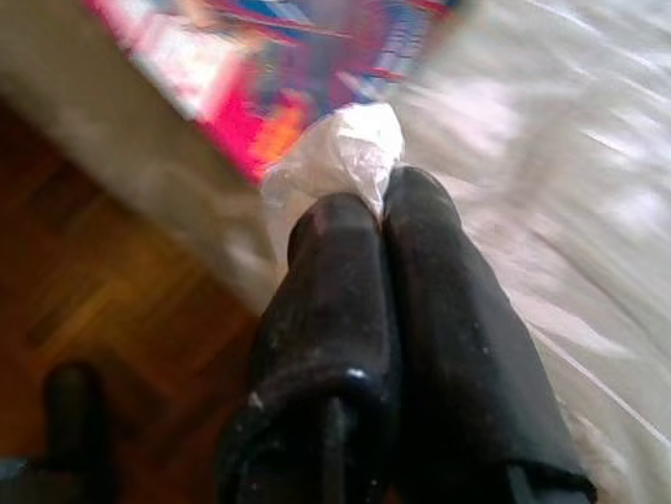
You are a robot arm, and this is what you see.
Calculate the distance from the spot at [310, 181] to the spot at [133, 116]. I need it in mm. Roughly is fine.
238 mm
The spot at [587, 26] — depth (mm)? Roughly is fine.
296 mm
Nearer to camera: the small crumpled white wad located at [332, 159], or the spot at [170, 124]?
The small crumpled white wad located at [332, 159]
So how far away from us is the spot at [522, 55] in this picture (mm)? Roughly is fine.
294 mm
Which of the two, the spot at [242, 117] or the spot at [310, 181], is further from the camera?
The spot at [242, 117]
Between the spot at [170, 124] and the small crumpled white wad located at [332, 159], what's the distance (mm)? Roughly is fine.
227 mm
